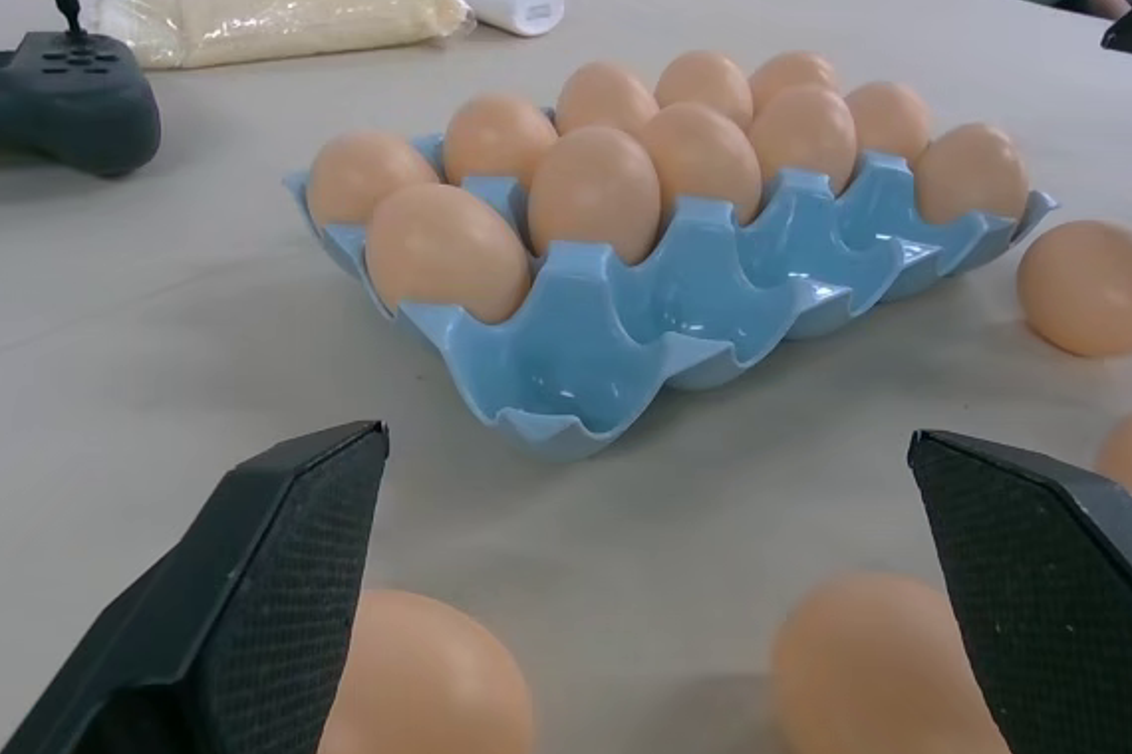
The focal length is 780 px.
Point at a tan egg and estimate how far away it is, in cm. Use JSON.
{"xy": [439, 245], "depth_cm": 19.1}
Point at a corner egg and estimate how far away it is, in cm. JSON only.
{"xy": [598, 191], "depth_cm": 21.1}
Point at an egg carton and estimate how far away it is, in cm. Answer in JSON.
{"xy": [563, 377], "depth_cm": 19.4}
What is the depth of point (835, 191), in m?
0.250
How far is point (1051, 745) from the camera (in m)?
0.072
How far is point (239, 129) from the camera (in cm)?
32.3
